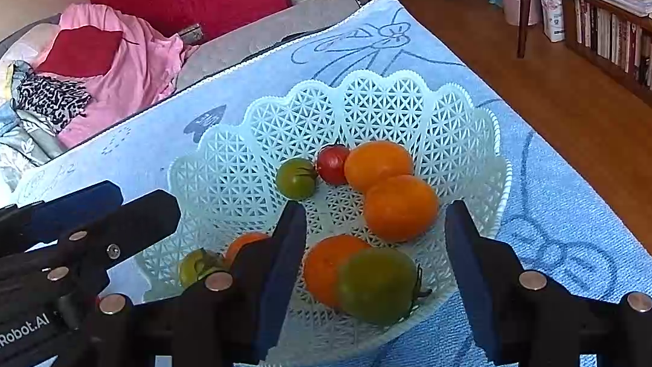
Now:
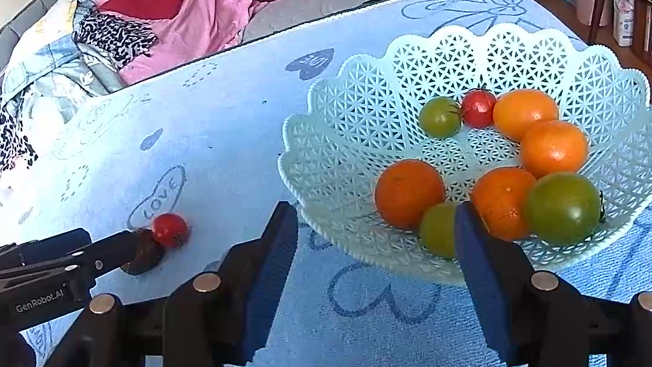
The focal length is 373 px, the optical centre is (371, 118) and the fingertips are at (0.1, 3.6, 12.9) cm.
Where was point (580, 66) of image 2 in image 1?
[436, 107]
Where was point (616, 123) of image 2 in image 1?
[470, 169]
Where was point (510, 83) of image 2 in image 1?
[369, 132]
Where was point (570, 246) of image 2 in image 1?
[391, 323]
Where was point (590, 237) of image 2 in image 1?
[403, 315]
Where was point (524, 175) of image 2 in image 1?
[354, 243]
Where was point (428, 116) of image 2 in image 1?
[284, 179]
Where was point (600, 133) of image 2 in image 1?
[456, 181]
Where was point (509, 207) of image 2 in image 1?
[329, 281]
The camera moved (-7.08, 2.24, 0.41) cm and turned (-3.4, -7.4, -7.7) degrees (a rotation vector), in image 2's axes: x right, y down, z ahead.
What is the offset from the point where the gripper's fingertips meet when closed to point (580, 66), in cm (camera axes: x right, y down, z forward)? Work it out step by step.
Same point in image 1: (436, 107)
Lens distortion: too large to triangulate
Depth by eye ≈ 22.6 cm
Right of the camera ≈ 14.4 cm
Down from the camera ≈ -3.6 cm
Offset = (right, down, depth) - fingertips = (14.4, -3.6, 22.6) - (0.1, 3.6, 12.9) = (14.3, -7.2, 9.7) cm
Between the fingers? no
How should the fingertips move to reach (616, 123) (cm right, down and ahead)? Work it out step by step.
Same point in image 1: (470, 169)
Lens distortion: too large to triangulate
Depth by eye ≈ 18.7 cm
Right of the camera ≈ 14.6 cm
Down from the camera ≈ 0.3 cm
Offset = (right, down, depth) - fingertips = (14.6, 0.3, 18.7) - (0.1, 3.6, 12.9) = (14.5, -3.3, 5.8) cm
Between the fingers? no
